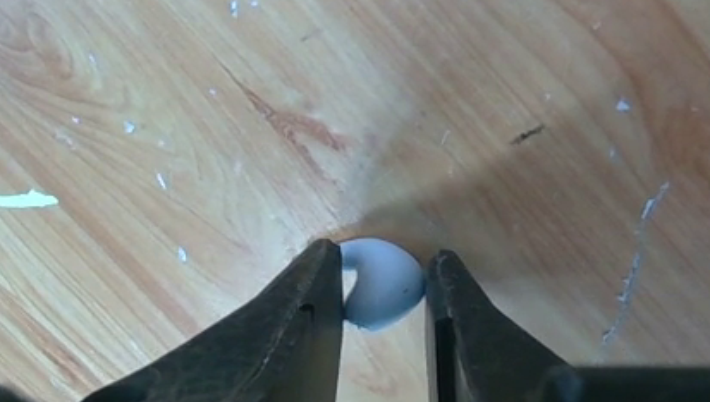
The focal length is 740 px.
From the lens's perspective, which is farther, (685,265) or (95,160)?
(95,160)

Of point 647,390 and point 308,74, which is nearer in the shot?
point 647,390

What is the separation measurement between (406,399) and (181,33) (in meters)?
0.10

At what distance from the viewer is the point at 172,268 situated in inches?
7.54

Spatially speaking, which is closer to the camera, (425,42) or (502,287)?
(425,42)

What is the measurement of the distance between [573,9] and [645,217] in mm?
39

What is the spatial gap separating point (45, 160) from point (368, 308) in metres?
0.09

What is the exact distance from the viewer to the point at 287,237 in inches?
6.55

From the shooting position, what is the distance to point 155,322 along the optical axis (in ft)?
0.68

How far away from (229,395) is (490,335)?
0.04 metres

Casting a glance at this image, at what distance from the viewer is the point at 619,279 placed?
0.438 ft

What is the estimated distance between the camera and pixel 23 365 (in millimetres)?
257

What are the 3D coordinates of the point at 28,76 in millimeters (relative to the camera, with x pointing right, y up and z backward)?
(-76, 29, -176)

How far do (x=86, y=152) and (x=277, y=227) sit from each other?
52 millimetres

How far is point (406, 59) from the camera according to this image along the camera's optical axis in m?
0.13

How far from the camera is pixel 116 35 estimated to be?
0.514ft

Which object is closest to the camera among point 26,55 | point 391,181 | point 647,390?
point 647,390

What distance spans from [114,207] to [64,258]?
1.31 inches

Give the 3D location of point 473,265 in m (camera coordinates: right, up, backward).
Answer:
(0.024, -0.013, -0.147)

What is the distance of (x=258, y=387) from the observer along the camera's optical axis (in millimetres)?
81

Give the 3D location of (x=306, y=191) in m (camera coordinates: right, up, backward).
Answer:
(-0.010, 0.002, -0.157)

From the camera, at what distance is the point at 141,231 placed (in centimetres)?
18.9

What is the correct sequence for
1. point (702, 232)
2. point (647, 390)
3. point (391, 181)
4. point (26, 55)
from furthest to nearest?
point (26, 55) > point (391, 181) > point (702, 232) > point (647, 390)
